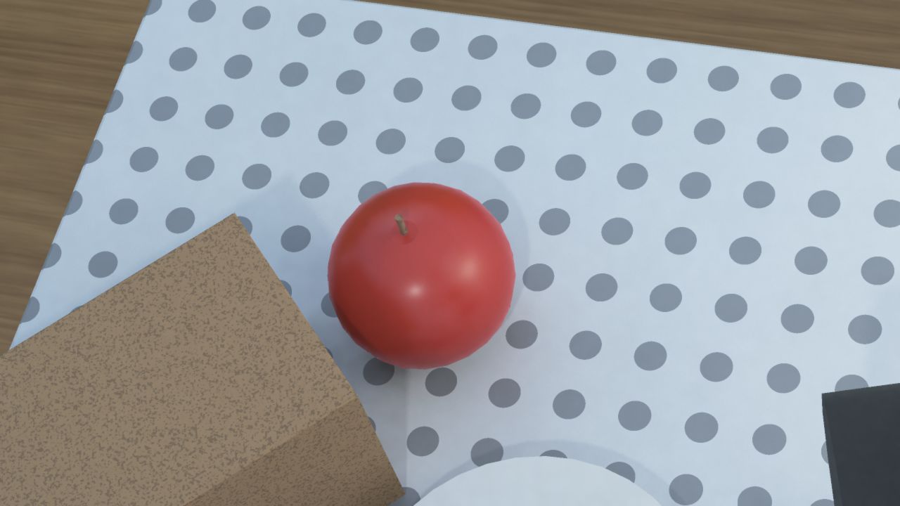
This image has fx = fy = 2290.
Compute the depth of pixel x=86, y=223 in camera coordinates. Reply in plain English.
88.4cm from the camera.

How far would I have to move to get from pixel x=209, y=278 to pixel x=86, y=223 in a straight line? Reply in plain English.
Close to 13.3cm.

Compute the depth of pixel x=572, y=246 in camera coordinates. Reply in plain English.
Approximately 84.0cm.

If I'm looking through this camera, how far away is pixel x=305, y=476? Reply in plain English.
It's 75.5cm away.

